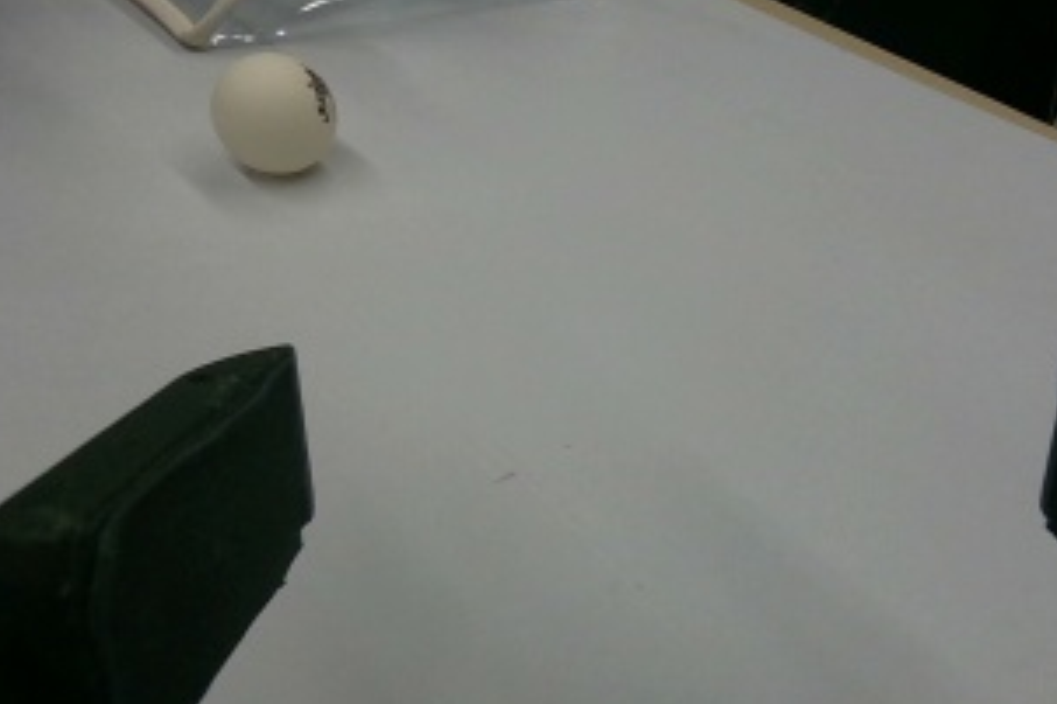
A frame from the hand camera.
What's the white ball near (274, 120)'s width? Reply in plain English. Approximately 3.8cm.
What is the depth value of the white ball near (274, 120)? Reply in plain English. Estimated at 24.4cm.
